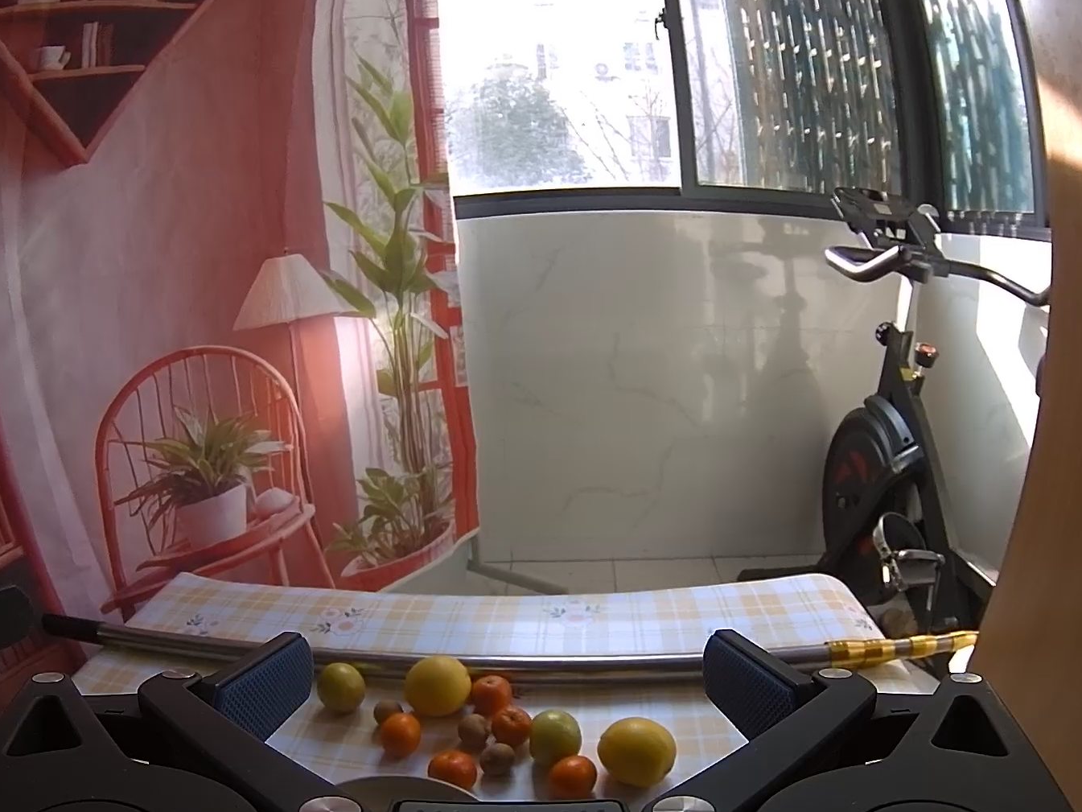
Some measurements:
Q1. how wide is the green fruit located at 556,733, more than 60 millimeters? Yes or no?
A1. no

